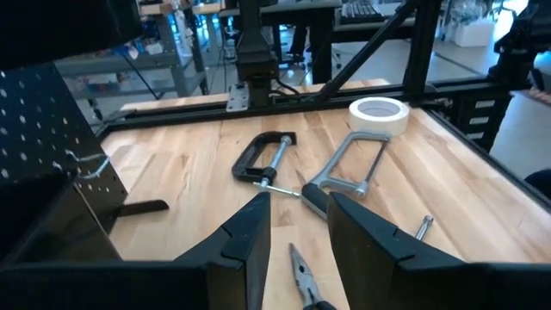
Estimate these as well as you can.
Q1. is the spot at (475,37) more distant from the lens than the spot at (227,128)
A. No
B. Yes
A1. B. Yes

Q2. In three-dimensional space, how far apart are the spot at (227,128) and the spot at (413,158)?
A. 38.5 cm
B. 82.6 cm
C. 177.1 cm
D. 17.9 cm
A2. A. 38.5 cm

Q3. Please report the distance between the lens and the spot at (417,97).
A. 30.6 cm
B. 66.8 cm
A3. B. 66.8 cm

Q4. I'm wondering how far the spot at (91,70) is from the spot at (306,295).
A. 402.0 cm
B. 239.5 cm
A4. B. 239.5 cm

Q5. Please determine whether the spot at (306,295) is closer to the camera than the spot at (91,70).
A. Yes
B. No
A5. A. Yes

Q6. what is distance of the spot at (413,158) to the camera
A. 47.6 cm
B. 10.6 cm
C. 22.5 cm
A6. A. 47.6 cm

Q7. From where this photo was taken, how far away is the spot at (278,170)?
A. 47.6 cm
B. 103.3 cm
A7. A. 47.6 cm

